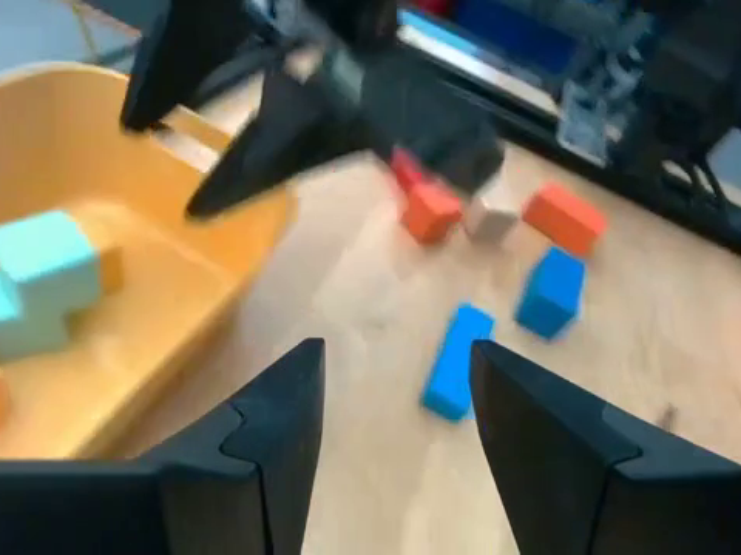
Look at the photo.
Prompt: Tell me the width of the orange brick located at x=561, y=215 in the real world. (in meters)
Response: 0.041 m

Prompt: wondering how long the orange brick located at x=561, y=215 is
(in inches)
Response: 2.4 in

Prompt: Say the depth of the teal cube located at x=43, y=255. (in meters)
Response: 0.191 m

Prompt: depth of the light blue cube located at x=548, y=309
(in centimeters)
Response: 32.4 cm

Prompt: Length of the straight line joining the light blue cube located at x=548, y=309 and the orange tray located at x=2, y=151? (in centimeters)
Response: 31.7 cm

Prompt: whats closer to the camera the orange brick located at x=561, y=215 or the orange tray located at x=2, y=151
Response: the orange tray

